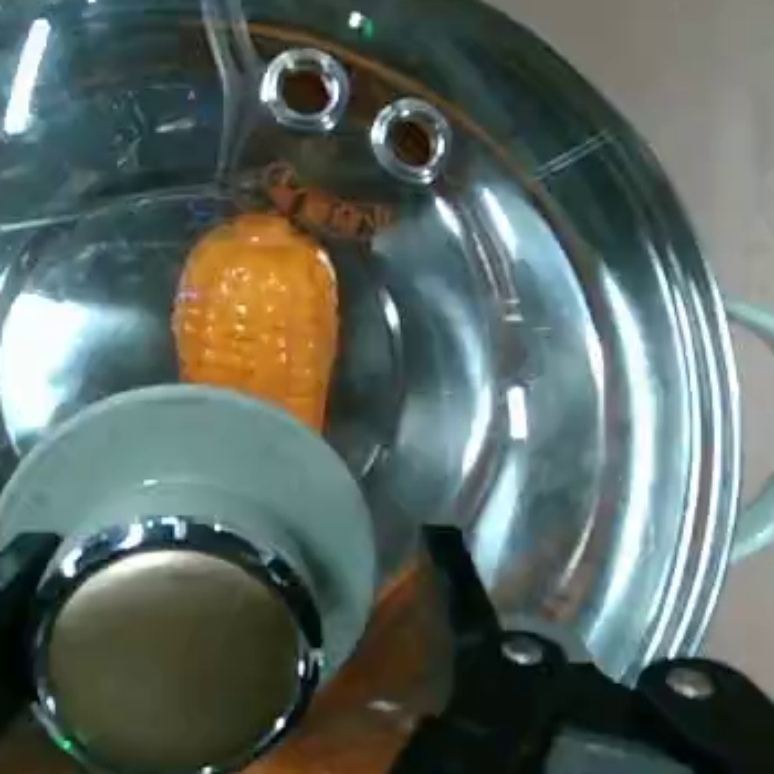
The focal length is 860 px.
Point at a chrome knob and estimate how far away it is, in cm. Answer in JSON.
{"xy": [178, 653], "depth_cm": 12.3}
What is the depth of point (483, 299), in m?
0.234
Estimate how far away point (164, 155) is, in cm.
24.5
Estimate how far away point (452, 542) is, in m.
0.139
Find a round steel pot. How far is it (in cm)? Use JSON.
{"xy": [684, 379], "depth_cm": 20.3}
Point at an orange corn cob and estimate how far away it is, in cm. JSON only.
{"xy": [257, 317], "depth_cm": 23.5}
